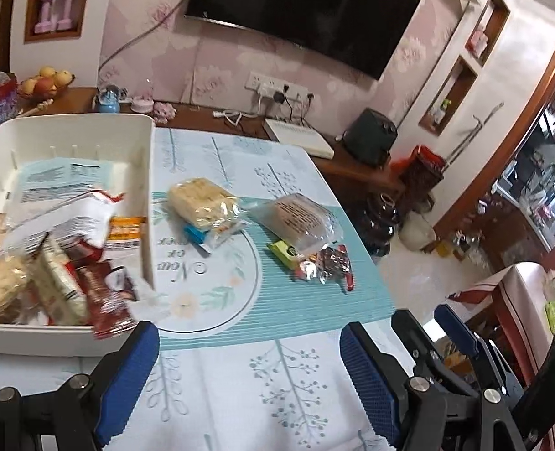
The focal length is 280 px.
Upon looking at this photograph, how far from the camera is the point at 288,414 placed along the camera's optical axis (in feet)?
0.768

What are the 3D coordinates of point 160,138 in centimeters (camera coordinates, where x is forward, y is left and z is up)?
(47.0, 21.1, 16.5)

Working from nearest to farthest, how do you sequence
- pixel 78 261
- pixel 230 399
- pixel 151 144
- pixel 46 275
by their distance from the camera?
pixel 46 275
pixel 78 261
pixel 230 399
pixel 151 144

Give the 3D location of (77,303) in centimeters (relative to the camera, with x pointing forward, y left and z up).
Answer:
(15.6, 14.1, -5.3)

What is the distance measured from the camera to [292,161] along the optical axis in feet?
1.914

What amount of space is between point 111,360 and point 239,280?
254 millimetres

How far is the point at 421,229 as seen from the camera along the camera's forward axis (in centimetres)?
179.7

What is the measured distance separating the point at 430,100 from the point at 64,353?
206.1 centimetres

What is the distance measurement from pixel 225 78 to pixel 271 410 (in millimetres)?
1380

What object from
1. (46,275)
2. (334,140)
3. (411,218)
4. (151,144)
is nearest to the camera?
(46,275)

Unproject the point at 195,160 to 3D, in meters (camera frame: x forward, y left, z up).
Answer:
(0.460, 0.139, 0.114)

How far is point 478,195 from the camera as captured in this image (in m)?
1.589

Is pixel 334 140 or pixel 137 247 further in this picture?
pixel 334 140

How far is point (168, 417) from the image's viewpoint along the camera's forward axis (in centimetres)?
19.0

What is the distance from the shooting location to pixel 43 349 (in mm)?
153

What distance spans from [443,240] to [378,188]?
2.857ft

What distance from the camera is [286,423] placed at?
22.7 cm

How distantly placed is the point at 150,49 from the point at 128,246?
1.215 metres

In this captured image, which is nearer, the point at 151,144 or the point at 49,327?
the point at 49,327

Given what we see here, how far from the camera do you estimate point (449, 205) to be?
5.755 feet

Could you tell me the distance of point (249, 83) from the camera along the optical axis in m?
1.296

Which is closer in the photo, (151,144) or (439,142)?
(151,144)

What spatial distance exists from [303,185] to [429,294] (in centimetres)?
156.2
